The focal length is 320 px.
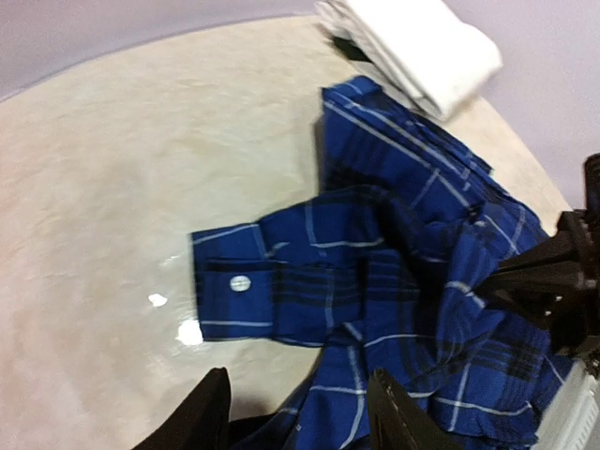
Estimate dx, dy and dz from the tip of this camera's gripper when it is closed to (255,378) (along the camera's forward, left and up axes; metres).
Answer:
(0.136, 0.033, -0.071)

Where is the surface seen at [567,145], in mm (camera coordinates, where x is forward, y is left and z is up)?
(462, -533, 147)

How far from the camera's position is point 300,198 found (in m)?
0.314

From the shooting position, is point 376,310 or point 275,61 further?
point 275,61

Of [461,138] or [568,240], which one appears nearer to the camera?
[568,240]

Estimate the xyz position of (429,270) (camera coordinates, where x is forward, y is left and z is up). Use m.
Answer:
(0.223, -0.099, -0.038)

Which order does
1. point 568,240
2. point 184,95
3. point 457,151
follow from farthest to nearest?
point 457,151 → point 184,95 → point 568,240

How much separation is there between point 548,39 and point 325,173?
1.804 feet

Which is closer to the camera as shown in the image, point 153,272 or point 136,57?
point 153,272

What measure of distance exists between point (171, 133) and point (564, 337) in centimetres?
40.1

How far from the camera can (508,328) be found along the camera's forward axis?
0.770ft

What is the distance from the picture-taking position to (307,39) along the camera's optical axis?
45.3 cm

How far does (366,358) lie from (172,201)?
0.212 meters

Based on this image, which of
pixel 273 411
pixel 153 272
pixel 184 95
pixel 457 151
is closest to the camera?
pixel 273 411

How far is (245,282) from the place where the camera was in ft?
0.832

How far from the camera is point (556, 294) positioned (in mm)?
156

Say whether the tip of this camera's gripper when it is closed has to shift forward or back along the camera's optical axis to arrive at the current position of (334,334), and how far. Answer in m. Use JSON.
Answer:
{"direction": "forward", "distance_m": 0.147}

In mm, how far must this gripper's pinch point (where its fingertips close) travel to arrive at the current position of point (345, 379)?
122

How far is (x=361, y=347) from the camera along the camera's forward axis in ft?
0.709

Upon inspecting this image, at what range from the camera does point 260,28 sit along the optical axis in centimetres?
44.1

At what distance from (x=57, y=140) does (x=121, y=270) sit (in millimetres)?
176

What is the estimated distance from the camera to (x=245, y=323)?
240 millimetres

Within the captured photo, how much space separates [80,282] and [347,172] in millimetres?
256

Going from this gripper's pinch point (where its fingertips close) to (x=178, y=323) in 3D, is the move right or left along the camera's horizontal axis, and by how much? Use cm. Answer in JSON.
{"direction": "left", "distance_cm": 9.5}

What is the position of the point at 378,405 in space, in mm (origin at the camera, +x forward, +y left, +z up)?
(80, -23, -54)

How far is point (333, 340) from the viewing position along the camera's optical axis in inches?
9.15

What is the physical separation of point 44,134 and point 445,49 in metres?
0.550
